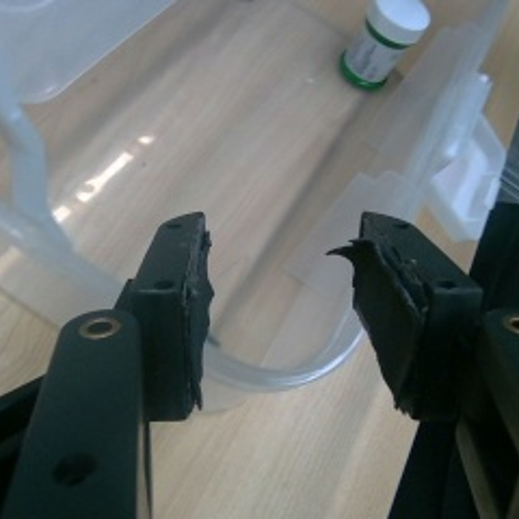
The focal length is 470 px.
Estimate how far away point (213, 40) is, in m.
0.33
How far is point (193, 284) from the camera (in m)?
0.09
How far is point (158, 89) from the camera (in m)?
0.29
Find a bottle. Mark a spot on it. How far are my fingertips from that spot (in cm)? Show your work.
Where the fingertips would meet: pixel (290, 267), depth ≈ 11.2 cm
Bottle: pixel (396, 22), depth ≈ 29.7 cm
Forward = object depth − fingertip depth = 29.7 − 11.2 = 18.5 cm
Right of the fingertips ≈ 8.4 cm
Down from the fingertips ≈ -15.3 cm
Distance = √(forward² + right² + down²) = √(18.5² + 8.4² + (-15.3)²) = 25.4 cm
